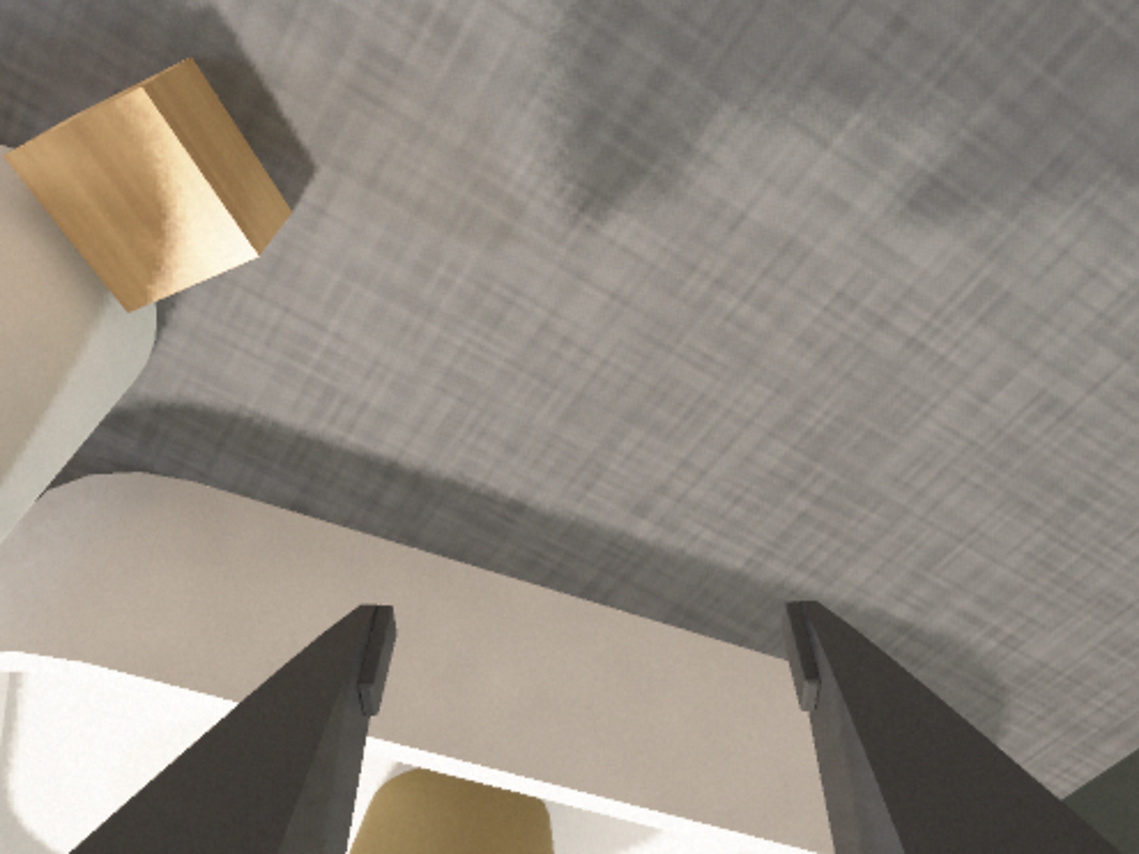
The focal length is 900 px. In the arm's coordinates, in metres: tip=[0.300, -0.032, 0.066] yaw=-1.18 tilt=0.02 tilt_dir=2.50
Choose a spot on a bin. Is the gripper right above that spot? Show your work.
Bin: at (247, 606)
Spot straight below the gripper: (594, 348)
Gap right in the picture ≈ -0.083 m
Gap up in the picture ≈ -0.052 m
Picture right, in the arm's axes = (cos(yaw), sin(yaw)) = (cos(-1.18), sin(-1.18)) = (0.381, -0.925)
Picture up, in the arm's axes = (-sin(yaw), cos(yaw)) = (0.925, 0.381)
Move = gap right · picture right + gap up · picture up = -0.083 · (0.381, -0.925) + (-0.052) · (0.925, 0.381) = (-0.080, 0.057) m
Goal = tip + move = (0.300, -0.032) + (-0.080, 0.057) = (0.220, 0.025) m
Distance to move = √((-0.080)² + 0.057²) = 0.098 m
Lined up (within 0.02 m)? 0.098 ≥ 0.02, so no
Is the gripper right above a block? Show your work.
Block: at (155, 187)
Spot straight below the gripper: (594, 348)
Gap right in the picture ≈ -0.085 m
Gap up in the picture ≈ 0.050 m
Picture right, in the arm's axes = (cos(yaw), sin(yaw)) = (cos(-1.18), sin(-1.18)) = (0.381, -0.925)
Picture up, in the arm's axes = (-sin(yaw), cos(yaw)) = (0.925, 0.381)
Move = gap right · picture right + gap up · picture up = -0.085 · (0.381, -0.925) + 0.050 · (0.925, 0.381) = (0.014, 0.098) m
Goal = tip + move = (0.300, -0.032) + (0.014, 0.098) = (0.314, 0.066) m
Distance to move = √(0.014² + 0.098²) = 0.099 m
Lined up (within 0.02 m)? 0.099 ≥ 0.02, so no
